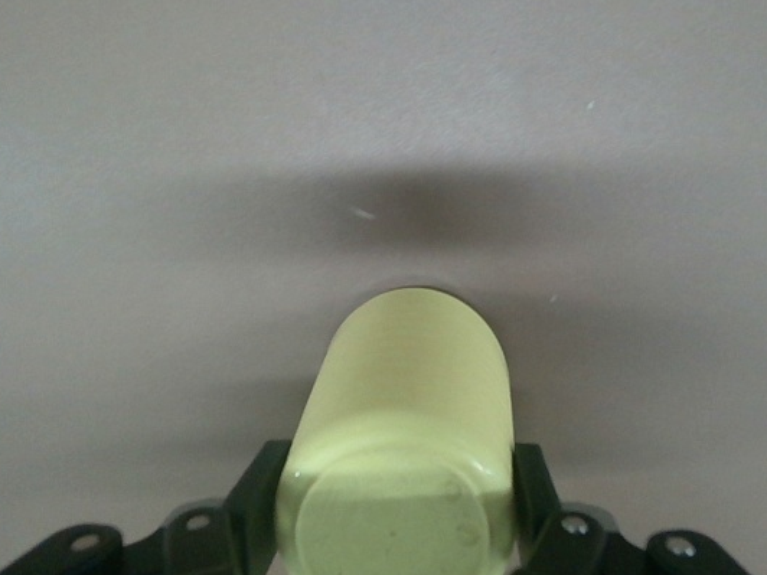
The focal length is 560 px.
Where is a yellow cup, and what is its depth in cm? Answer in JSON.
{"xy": [397, 496], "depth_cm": 12.2}
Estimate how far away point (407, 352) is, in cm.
15.5
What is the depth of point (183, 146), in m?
0.199
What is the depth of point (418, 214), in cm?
20.3
